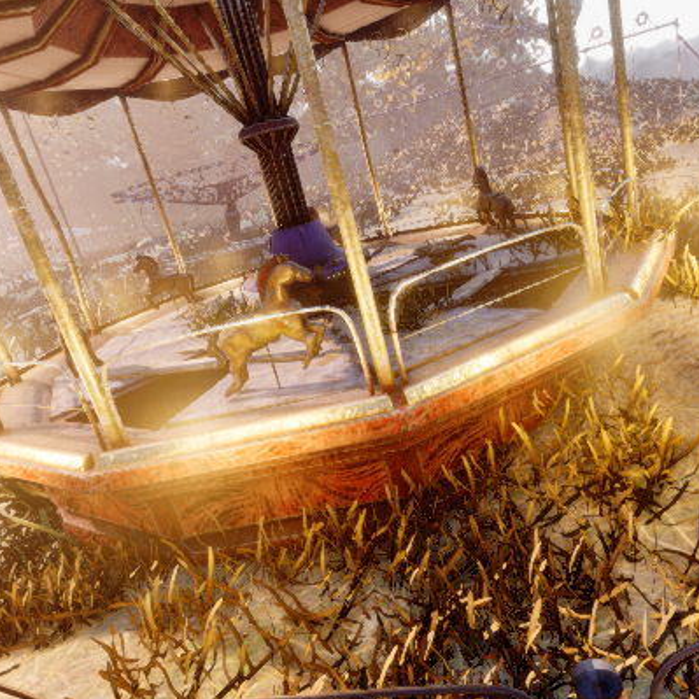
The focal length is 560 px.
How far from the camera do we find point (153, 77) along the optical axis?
821cm

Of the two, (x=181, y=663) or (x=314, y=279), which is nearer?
(x=181, y=663)

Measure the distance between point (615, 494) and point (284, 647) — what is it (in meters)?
2.19

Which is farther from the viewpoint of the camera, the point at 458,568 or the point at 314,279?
the point at 314,279

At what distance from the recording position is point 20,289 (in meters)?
31.0

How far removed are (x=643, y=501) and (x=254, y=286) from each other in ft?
15.1

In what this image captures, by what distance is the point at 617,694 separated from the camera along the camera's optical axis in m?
1.85

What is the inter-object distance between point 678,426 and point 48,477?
4.38m

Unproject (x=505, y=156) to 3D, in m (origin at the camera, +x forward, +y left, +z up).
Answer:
(44.52, -12.43, 15.31)

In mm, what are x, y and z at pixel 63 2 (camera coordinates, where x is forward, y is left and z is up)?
(5772, 2916, 3542)

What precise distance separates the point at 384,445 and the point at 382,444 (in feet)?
0.49

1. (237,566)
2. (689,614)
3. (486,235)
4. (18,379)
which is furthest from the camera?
(486,235)

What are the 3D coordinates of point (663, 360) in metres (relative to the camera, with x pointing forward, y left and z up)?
(4.31, -2.43, -0.08)

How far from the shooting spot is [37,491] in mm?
6223

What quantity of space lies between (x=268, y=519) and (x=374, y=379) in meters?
1.30

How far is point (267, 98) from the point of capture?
21.0ft

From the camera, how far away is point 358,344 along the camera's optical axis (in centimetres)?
349

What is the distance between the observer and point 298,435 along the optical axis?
134 inches

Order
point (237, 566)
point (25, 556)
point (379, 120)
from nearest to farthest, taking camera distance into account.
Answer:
point (237, 566) → point (25, 556) → point (379, 120)

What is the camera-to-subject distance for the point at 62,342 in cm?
570

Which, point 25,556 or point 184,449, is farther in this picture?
point 25,556

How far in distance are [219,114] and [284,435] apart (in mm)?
82059

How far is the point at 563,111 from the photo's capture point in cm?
711
